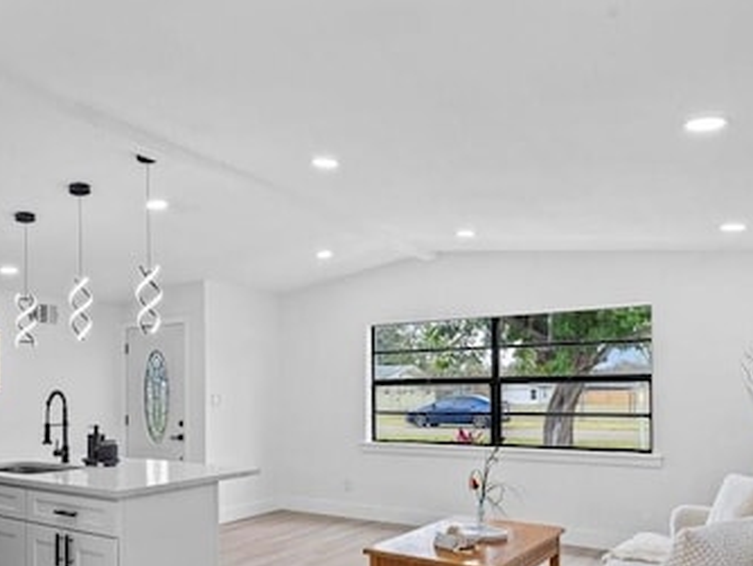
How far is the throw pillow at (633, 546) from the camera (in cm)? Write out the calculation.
Edges: (609, 549), (668, 553)
True size ≈ 29.5 cm
Apparent size = sqrt((668 - 609)^2 + (553 - 549)^2) = 59 px
Focal length ≈ 730 px
Depth = focal length * true size / apparent size = 730 * 29.5 / 59 = 365.0 cm
